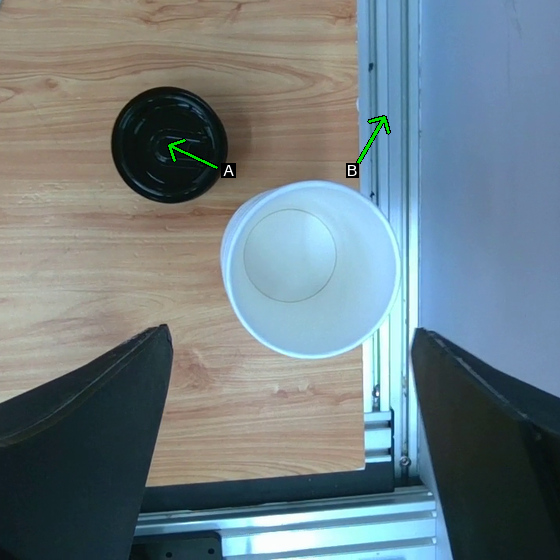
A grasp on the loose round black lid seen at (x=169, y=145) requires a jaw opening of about 91 millimeters.
